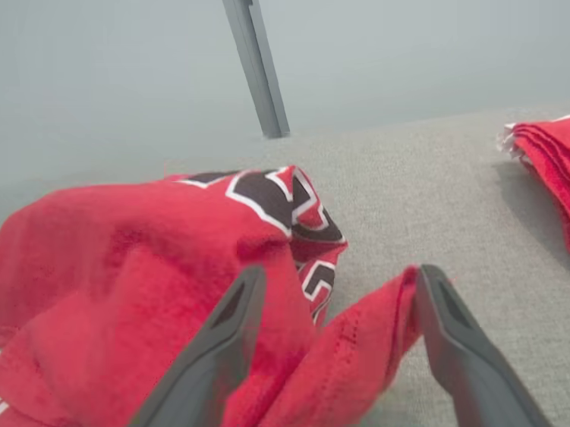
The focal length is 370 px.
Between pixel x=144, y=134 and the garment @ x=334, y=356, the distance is 0.807 metres.
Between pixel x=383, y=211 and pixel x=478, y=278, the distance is 0.089 metres.
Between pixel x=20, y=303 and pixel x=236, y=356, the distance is 0.200 metres.
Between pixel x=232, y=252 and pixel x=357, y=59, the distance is 0.622 metres.
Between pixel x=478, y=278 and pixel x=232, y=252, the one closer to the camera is pixel x=232, y=252.
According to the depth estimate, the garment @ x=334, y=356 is 0.114 metres from the camera.
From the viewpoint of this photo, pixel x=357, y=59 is 0.667 metres away.
